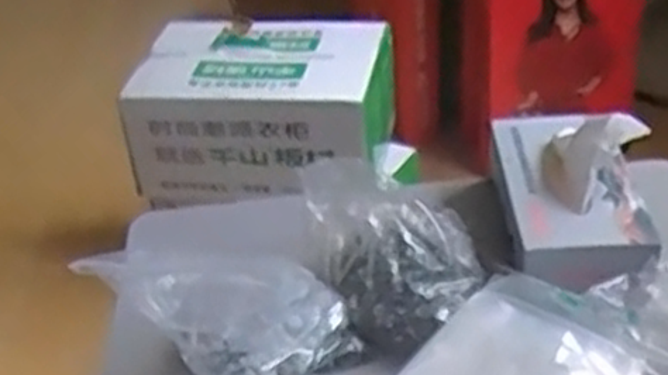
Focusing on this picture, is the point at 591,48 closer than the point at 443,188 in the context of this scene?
No

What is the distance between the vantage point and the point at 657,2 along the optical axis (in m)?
2.195

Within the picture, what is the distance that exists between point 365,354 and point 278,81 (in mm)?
671

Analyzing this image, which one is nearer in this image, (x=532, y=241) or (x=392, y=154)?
(x=532, y=241)

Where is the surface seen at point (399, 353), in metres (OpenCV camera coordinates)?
(0.056, 0.141, 0.829)

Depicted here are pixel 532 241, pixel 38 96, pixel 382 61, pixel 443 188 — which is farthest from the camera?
pixel 38 96

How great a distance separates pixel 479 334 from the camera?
79.0cm

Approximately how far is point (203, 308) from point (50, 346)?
0.807 m

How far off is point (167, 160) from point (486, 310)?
0.802 metres

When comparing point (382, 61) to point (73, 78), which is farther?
point (73, 78)

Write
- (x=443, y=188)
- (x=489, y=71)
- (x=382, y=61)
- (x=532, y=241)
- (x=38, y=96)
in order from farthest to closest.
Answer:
(x=38, y=96), (x=489, y=71), (x=382, y=61), (x=443, y=188), (x=532, y=241)

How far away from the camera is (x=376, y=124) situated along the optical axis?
4.849 feet

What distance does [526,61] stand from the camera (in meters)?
1.713

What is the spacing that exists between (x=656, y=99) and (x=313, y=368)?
4.284 ft

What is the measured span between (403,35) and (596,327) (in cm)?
111.2

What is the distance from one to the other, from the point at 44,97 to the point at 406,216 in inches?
47.23

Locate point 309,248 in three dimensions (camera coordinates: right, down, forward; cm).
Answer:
(-2.3, 5.7, 90.4)

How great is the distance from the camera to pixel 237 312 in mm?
818

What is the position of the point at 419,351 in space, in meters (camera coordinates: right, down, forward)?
(0.070, 0.135, 0.800)

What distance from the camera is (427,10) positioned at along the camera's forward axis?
179.0cm

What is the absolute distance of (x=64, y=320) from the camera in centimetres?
154.2

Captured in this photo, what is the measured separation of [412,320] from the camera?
2.724 feet

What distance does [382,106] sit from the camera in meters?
1.471
